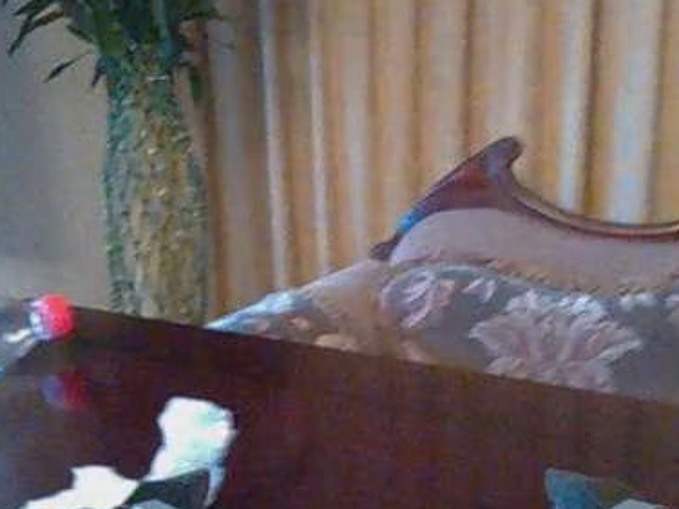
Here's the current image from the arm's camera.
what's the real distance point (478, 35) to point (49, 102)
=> 5.2 feet
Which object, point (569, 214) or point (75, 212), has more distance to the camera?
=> Point (75, 212)
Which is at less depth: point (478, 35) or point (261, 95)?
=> Point (478, 35)
